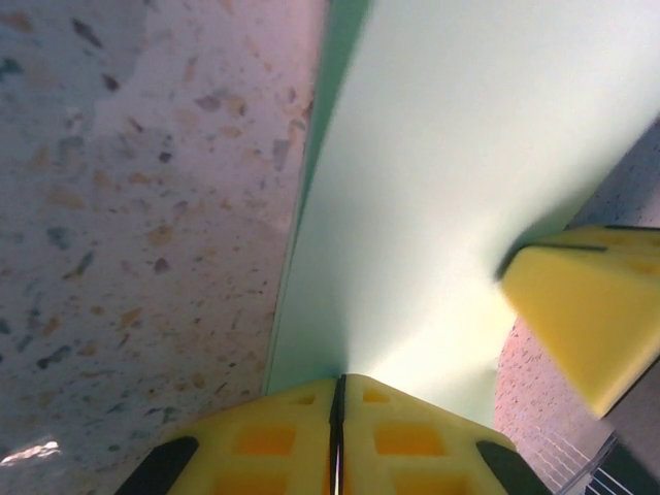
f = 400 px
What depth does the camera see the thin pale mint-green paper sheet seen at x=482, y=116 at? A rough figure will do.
The thin pale mint-green paper sheet sits about 79 millimeters away.
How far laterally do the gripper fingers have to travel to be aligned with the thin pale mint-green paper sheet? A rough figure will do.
Looks like 28 millimeters right.
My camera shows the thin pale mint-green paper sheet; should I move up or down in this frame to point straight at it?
Up from the camera's view.
